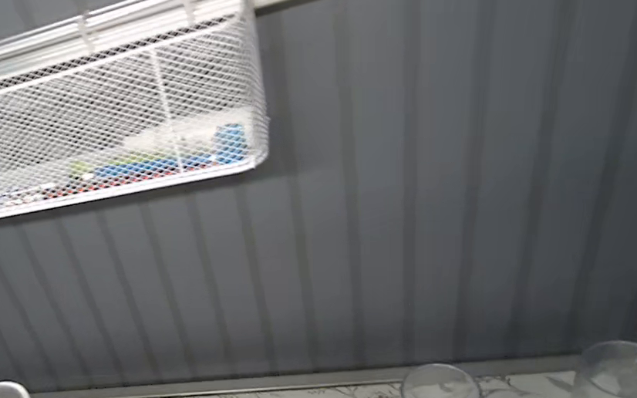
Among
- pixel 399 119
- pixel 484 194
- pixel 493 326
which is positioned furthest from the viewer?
pixel 493 326

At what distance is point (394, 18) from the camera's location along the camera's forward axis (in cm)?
52.7

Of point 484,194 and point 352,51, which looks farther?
point 484,194

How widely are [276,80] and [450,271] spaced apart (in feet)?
0.951

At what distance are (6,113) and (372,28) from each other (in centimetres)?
32.9

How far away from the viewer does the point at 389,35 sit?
1.748 feet

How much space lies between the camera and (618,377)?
0.378 metres

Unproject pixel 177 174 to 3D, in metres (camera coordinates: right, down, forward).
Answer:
(-0.116, -0.021, 0.429)

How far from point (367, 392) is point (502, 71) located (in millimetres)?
354

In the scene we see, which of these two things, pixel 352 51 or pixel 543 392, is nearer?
pixel 352 51

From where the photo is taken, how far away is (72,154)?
439 millimetres

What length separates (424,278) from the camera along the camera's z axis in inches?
26.20

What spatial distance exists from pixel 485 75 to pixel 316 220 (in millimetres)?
193

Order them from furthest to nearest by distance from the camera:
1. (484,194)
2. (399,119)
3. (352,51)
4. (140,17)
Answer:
(484,194) > (399,119) > (352,51) > (140,17)

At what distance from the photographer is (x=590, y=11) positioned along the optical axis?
54.7cm

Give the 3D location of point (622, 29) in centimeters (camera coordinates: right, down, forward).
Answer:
(22.8, -12.0, 55.8)

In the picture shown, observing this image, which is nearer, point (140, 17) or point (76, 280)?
point (140, 17)

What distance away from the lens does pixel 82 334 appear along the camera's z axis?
0.671 m

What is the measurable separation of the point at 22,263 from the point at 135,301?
159 mm

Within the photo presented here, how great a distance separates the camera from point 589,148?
60.6cm

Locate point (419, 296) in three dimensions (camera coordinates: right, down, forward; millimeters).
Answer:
(111, 112, 679)

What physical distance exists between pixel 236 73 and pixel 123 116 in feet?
0.333

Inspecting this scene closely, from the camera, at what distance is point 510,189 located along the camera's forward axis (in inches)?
24.37
